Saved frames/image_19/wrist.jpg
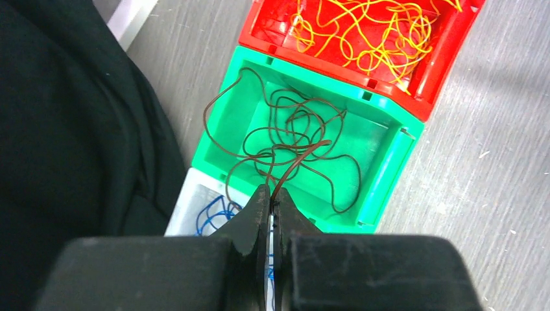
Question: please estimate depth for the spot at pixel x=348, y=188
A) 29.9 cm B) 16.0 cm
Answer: A)

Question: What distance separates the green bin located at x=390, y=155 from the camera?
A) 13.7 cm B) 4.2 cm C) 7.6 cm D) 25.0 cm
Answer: D)

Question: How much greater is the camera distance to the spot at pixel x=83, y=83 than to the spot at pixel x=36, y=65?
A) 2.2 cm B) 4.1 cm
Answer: B)

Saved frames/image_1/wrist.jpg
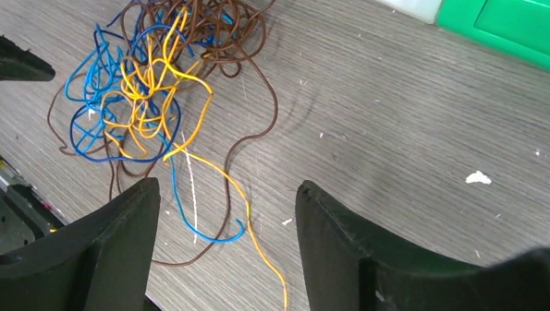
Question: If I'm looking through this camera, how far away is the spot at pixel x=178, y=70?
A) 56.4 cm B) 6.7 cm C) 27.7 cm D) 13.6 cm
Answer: C)

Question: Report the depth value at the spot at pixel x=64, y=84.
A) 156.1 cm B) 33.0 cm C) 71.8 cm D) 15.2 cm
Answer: B)

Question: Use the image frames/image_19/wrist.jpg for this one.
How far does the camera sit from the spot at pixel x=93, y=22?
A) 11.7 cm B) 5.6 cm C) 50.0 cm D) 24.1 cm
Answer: D)

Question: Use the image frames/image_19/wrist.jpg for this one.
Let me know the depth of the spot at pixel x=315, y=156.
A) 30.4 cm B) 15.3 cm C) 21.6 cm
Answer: A)

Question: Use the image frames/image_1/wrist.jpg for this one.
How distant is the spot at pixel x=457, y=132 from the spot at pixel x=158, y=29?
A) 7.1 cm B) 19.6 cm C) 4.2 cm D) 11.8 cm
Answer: B)

